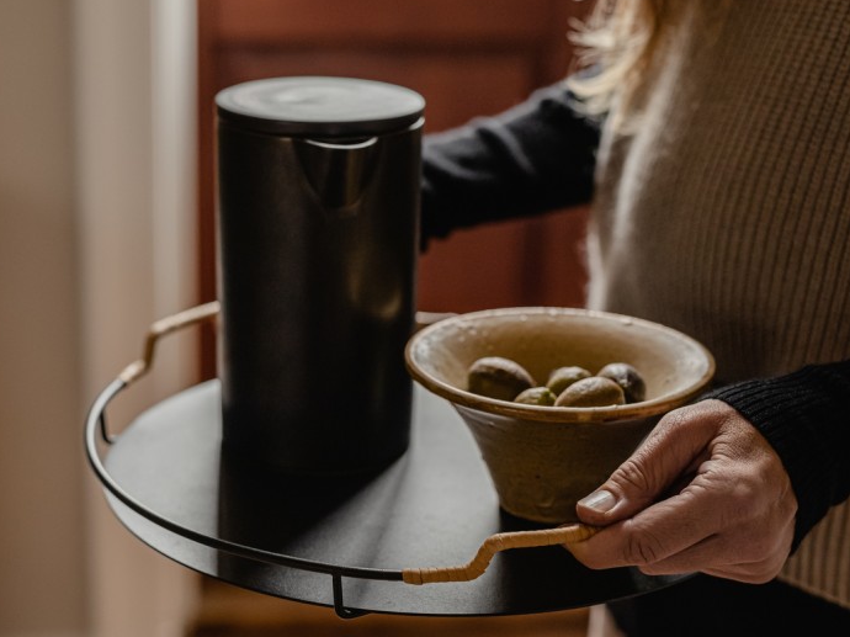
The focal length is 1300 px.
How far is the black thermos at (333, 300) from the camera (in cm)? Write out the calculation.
Opposite edges: (318, 77), (318, 477)
Real size across the view ≈ 20.5 cm
Size in pixels = 477 - 77 = 400 px
Distance from the camera = focal length × real size / size in pixels = 1300 × 20.5 / 400 = 66.6 cm
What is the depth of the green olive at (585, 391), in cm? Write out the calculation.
Opposite edges: (554, 401), (625, 397)
Real size across the view ≈ 3.3 cm
Size in pixels = √((625 - 554)² + (401 - 397)²) = 71 px
Distance from the camera = focal length × real size / size in pixels = 1300 × 3.3 / 71 = 60.4 cm
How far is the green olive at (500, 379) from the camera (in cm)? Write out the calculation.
Opposite edges: (469, 367), (535, 386)
Real size across the view ≈ 3.3 cm
Size in pixels = √((535 - 469)² + (386 - 367)²) = 69 px
Distance from the camera = focal length × real size / size in pixels = 1300 × 3.3 / 69 = 62.2 cm
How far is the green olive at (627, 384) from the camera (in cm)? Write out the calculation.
Opposite edges: (608, 364), (644, 400)
Real size across the view ≈ 2.5 cm
Size in pixels = √((644 - 608)² + (400 - 364)²) = 51 px
Distance from the camera = focal length × real size / size in pixels = 1300 × 2.5 / 51 = 63.7 cm
